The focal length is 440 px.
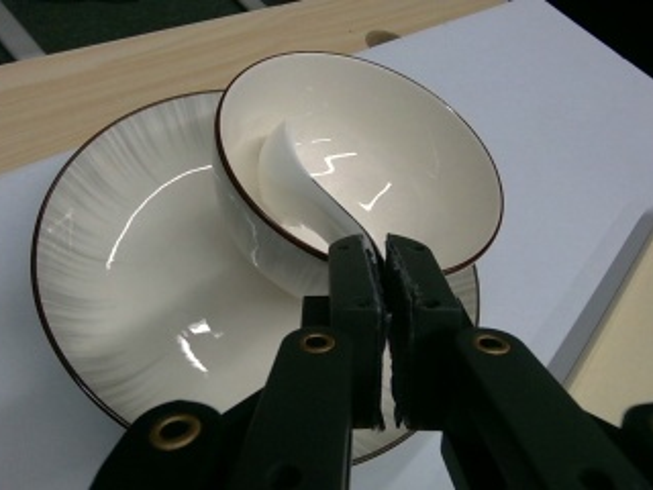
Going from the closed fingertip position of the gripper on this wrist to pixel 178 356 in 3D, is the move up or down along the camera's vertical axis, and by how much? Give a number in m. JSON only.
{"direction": "down", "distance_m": 0.035}

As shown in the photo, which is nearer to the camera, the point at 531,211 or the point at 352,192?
the point at 352,192

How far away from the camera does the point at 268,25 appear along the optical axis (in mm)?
360

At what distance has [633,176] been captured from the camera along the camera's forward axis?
359 millimetres

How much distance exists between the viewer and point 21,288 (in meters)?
0.177

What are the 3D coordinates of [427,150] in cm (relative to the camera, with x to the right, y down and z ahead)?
(4.6, -4.4, 20.2)

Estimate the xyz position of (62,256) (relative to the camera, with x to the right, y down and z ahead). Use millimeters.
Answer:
(-97, 4, 164)

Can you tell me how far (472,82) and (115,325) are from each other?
13.19 inches

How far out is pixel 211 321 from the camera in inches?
7.22

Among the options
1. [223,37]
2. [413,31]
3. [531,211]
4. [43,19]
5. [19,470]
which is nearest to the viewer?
[19,470]

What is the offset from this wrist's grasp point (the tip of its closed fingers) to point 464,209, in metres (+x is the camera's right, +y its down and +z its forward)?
(0.046, -0.023, 0.074)

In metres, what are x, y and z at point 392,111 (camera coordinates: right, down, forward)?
(0.030, -0.061, 0.202)

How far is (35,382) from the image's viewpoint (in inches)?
6.34

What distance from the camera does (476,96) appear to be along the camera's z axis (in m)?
0.362

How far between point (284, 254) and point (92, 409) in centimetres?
9.7

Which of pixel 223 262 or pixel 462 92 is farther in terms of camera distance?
pixel 462 92

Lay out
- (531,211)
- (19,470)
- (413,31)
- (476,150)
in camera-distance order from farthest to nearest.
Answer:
(413,31), (531,211), (476,150), (19,470)

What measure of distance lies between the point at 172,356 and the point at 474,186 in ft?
0.462

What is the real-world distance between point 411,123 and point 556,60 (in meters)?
0.339

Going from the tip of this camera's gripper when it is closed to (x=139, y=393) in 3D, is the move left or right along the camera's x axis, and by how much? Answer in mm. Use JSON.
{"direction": "left", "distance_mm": 77}

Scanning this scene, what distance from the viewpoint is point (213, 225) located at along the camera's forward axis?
0.208m

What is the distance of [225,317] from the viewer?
186 millimetres

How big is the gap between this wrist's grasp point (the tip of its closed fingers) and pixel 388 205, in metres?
0.099

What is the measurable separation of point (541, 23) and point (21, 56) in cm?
121.6

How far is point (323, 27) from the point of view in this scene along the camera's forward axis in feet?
1.247

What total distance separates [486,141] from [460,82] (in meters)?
0.071

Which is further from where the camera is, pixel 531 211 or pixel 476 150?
pixel 531 211
